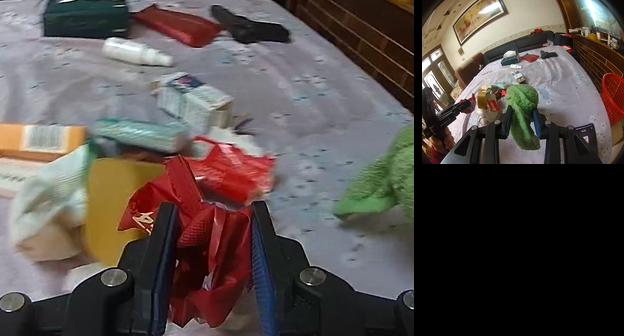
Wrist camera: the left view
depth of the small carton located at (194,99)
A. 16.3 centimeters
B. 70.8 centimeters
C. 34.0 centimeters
C. 34.0 centimeters
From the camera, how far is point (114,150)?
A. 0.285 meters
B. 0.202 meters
A. 0.285 meters
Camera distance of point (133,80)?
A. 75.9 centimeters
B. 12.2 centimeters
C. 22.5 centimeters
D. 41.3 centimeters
D. 41.3 centimeters
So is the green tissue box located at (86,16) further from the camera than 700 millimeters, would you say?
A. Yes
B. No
B. No
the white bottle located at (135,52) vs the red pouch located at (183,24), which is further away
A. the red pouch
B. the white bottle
A. the red pouch
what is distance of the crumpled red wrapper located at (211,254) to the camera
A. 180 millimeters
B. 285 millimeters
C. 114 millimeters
C. 114 millimeters
